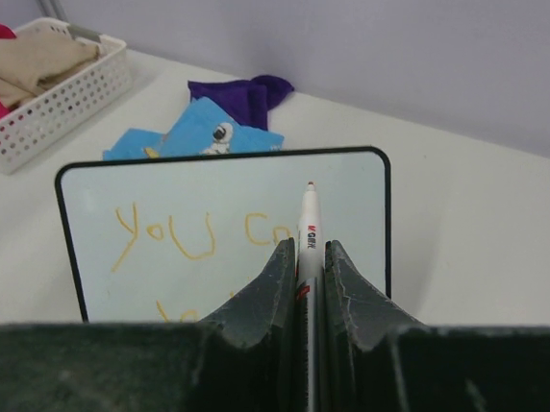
Compute the depth of pixel (204, 310) in camera coordinates.
(a) 0.25 metres
(b) 0.41 metres
Answer: b
How far from the camera would you say pixel (283, 35) is?
(a) 0.33 metres
(b) 1.57 metres
(c) 3.43 metres
(d) 0.71 metres
Answer: d
For the log: distance between pixel (498, 286) and pixel (165, 275)?
(a) 0.24 metres
(b) 0.15 metres
(c) 0.39 metres
Answer: c
Depth of pixel (436, 42) from the viewer?
(a) 0.61 metres
(b) 1.25 metres
Answer: a
Work out which of pixel (498, 286) and pixel (165, 275) is closer to the camera.
(a) pixel (165, 275)
(b) pixel (498, 286)
Answer: a
